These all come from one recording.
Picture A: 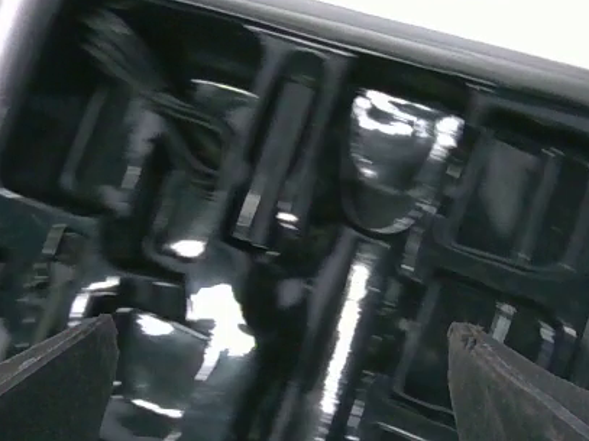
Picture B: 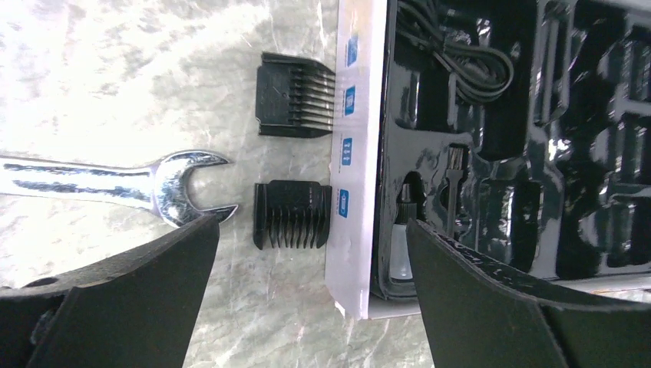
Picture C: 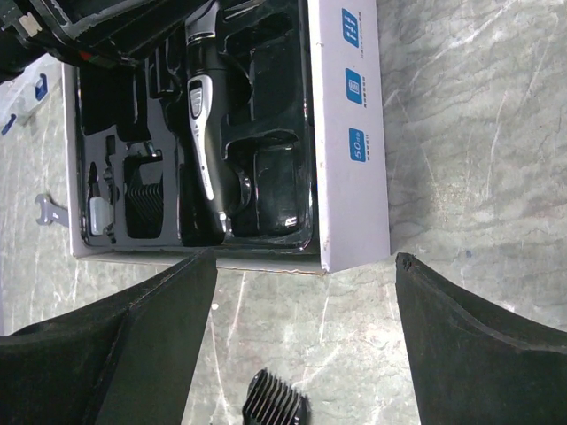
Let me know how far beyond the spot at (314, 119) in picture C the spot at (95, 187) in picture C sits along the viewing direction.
The range offset of the spot at (95, 187) in picture C beyond the spot at (314, 119) in picture C is 15.8cm.
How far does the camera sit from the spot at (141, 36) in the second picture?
The camera is separated from the spot at (141, 36) in the second picture by 18.4cm.
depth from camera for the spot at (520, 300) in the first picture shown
The camera's distance to the spot at (520, 300) in the first picture shown comes out to 21.8cm.
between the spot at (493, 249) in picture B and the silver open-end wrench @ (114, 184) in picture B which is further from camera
Ranking the spot at (493, 249) in picture B and the silver open-end wrench @ (114, 184) in picture B by depth, the farther comes out as the spot at (493, 249) in picture B.
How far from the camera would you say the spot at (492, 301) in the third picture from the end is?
Along the camera's viewing axis, the spot at (492, 301) in the third picture from the end is 22.0cm out.
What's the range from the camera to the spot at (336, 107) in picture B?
The range from the camera to the spot at (336, 107) in picture B is 21.3cm.
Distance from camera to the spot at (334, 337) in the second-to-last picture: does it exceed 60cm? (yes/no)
no
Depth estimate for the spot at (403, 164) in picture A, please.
From where the picture was taken, the spot at (403, 164) in picture A is about 23.2cm away.
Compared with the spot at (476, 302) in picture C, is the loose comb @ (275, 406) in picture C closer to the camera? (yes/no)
no
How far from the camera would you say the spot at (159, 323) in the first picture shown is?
Along the camera's viewing axis, the spot at (159, 323) in the first picture shown is 24.5cm out.
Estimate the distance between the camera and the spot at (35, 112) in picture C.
The depth of the spot at (35, 112) in picture C is 57.4cm.
